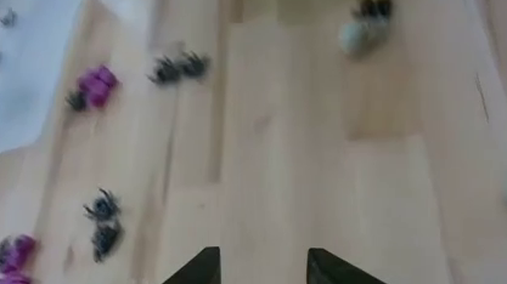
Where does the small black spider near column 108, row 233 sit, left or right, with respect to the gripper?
Hmm, left.
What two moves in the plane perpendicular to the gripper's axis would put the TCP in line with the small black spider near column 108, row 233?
You'd move 0.101 m to the left and 0.071 m down.
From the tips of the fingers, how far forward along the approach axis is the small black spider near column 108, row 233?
The small black spider near column 108, row 233: 0.170 m.
